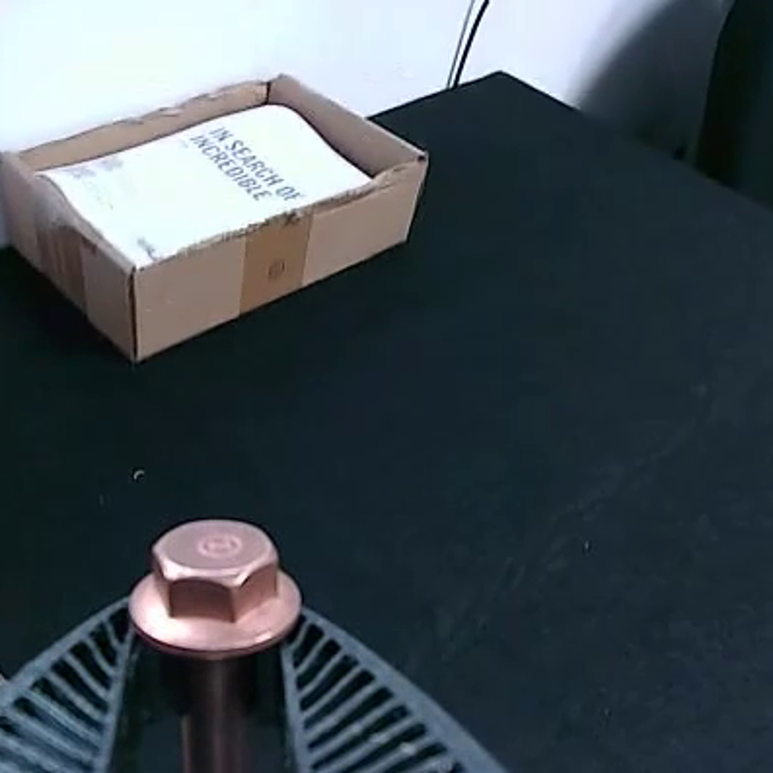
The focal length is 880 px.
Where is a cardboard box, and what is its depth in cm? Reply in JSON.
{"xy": [150, 306], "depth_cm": 36.8}
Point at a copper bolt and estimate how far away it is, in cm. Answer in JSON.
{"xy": [224, 624], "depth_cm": 10.2}
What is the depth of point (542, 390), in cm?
42.1
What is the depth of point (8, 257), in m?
0.428
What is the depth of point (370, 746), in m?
0.090
